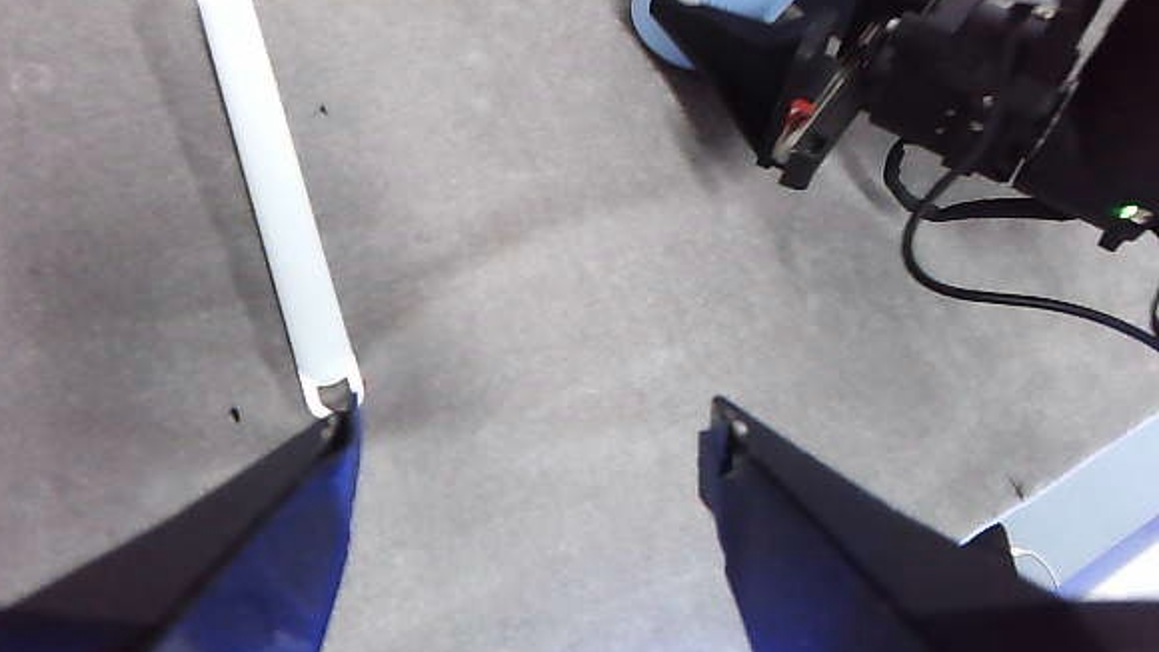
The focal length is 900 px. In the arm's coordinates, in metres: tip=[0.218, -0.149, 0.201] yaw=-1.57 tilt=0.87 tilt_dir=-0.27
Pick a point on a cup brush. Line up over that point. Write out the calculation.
Cup brush: pixel (262, 149)
Where the gripper would land: (352, 609)
Error right in the image ≈ -0.047 m
Error up in the image ≈ 0.146 m
Image right, in the arm's axes = (cos(yaw), sin(yaw)) = (cos(-1.57), sin(-1.57)) = (0.001, -1.000)
Image up, in the arm's axes = (-sin(yaw), cos(yaw)) = (1.000, 0.001)
Move = error right · image right + error up · image up = -0.047 · (0.001, -1.000) + 0.146 · (1.000, 0.001) = (0.146, 0.047) m
Target = tip + move = (0.218, -0.149) + (0.146, 0.047) = (0.364, -0.102) m
Length of the move = √(0.146² + 0.047²) = 0.153 m
Lined up already (within 0.02 m)? 0.153 ≥ 0.02, so no
